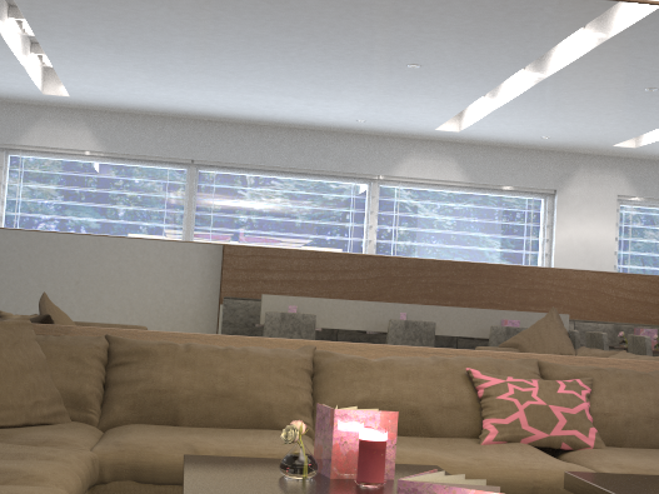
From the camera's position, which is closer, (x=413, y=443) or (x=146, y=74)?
(x=413, y=443)

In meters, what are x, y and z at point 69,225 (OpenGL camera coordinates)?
(-2.42, 0.20, -10.38)

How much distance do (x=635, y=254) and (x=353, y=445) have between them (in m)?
9.02

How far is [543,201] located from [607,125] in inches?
69.9

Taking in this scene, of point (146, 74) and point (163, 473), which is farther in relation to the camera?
point (146, 74)

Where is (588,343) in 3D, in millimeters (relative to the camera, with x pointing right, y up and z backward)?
(963, -358, -4088)

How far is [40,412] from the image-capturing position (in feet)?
10.9

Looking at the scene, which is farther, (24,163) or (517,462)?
(24,163)

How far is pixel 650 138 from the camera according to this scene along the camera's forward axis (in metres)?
9.98

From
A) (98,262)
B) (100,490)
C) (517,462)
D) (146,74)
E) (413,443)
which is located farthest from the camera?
(146,74)

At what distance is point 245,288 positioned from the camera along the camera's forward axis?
3.94 meters

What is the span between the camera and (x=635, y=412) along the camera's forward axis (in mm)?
3724

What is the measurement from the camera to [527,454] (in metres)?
3.37

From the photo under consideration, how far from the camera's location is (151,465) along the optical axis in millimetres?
3030

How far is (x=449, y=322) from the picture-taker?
402cm

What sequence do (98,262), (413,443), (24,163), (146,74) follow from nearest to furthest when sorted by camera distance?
1. (413,443)
2. (98,262)
3. (146,74)
4. (24,163)

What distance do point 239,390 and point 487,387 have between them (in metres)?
0.81

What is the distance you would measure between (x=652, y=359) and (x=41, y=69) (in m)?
6.78

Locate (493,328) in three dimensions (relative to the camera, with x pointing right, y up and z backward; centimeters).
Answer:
(60, -30, -404)

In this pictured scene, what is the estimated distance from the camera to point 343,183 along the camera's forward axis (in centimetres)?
1072

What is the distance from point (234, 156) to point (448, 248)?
7.44ft

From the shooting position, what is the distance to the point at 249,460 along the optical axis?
9.06 feet

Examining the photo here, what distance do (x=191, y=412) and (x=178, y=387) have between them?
90mm
